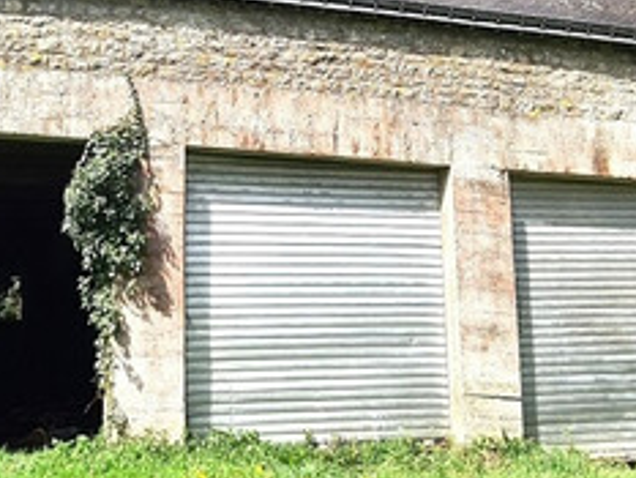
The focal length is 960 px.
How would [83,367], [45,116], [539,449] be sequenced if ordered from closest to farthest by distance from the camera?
[45,116]
[539,449]
[83,367]

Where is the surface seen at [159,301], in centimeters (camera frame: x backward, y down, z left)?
(-810, 53, 138)

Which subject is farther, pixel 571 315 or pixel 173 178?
pixel 571 315

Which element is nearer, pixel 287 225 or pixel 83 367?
pixel 287 225

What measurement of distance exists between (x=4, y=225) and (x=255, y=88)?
7.08 metres

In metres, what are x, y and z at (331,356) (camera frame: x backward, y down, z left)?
(-8.90, 1.05, -0.08)

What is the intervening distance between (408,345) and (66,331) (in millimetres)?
7499

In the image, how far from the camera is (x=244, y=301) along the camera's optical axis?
8567mm

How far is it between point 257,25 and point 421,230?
251 centimetres

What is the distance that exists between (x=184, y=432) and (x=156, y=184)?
212 cm

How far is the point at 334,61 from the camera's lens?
9079 mm

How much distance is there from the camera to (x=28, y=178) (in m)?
10.7

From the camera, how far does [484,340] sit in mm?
9342

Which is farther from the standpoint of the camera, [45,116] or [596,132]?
[596,132]

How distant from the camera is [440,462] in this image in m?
8.58

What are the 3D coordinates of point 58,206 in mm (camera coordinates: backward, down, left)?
(-12601, -452, 3541)

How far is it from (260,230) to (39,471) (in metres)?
2.99

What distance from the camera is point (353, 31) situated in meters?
9.18

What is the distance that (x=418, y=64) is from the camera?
945 cm

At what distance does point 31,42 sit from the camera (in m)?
7.93

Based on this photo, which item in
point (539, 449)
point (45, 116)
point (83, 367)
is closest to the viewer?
point (45, 116)

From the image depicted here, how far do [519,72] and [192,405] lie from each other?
15.4 ft

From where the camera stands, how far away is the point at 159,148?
8262 mm
